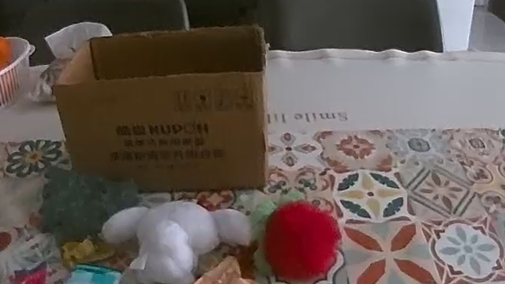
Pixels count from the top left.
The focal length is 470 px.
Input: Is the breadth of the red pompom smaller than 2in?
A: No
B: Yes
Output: A: No
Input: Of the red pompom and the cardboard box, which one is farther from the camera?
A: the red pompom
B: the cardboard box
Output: B: the cardboard box
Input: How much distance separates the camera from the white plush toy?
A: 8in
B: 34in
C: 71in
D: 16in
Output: D: 16in
